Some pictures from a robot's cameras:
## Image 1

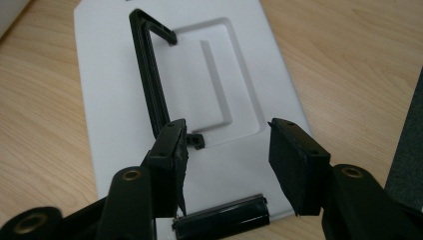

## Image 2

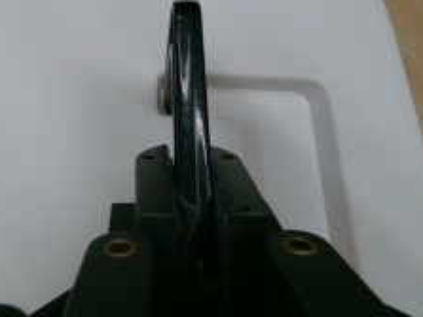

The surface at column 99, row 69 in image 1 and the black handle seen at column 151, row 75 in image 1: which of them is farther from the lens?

I think the surface at column 99, row 69 in image 1.

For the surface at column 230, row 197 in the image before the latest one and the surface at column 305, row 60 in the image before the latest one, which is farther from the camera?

The surface at column 305, row 60 in the image before the latest one is the farther one.

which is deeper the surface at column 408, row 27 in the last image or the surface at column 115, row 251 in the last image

The surface at column 408, row 27 in the last image is more distant.

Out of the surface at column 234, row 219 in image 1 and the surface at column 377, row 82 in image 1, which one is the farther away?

My answer is the surface at column 377, row 82 in image 1.

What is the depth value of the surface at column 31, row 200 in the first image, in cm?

It's roughly 19.1 centimetres from the lens.

